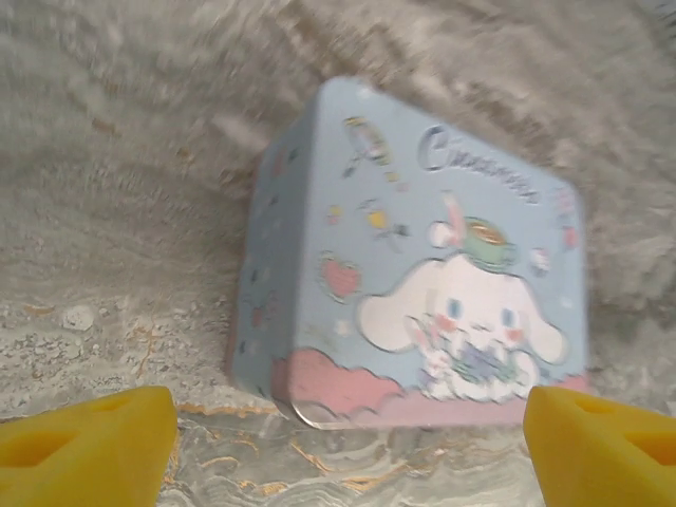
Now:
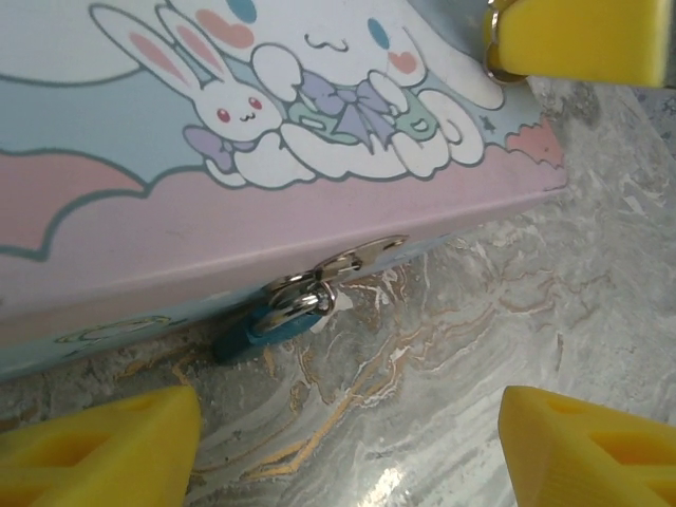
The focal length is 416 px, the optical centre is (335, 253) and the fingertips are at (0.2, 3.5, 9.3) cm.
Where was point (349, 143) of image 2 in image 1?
[472, 381]
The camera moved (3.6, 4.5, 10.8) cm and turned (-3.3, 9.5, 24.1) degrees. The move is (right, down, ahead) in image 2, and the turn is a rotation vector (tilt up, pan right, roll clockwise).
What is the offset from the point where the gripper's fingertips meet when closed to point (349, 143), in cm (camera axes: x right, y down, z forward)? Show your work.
Same point in image 1: (472, 381)
Lens distortion: small
With the camera's turn undone = (472, 381) rotated by (3.3, -9.5, -24.1) degrees = (432, 302)
Shift in y = 302 − 143 = 159 px
Pixels from centre = 302 − 253 = 49 px
Depth = (focal length × move down − pixels from centre × move ahead) / shift = (416 × 4.5 − 49 × 10.8) / 159 = (1872 − 529.2) / 159 = 1342.8 / 159 = 8.4 cm
Right of the camera = (x − centre x) × depth / focal length = (349 − 335) × 8.4 / 416 = 0.3 cm
Down from the camera = (y − centre y) × depth / focal length = (143 − 253) × 8.4 / 416 = -2.2 cm
Offset = (right, down, depth) − fingertips = (0.3, -2.2, 8.4) − (0.2, 3.5, 9.3) = (0.1, -5.7, -0.9) cm
Between the fingers? no
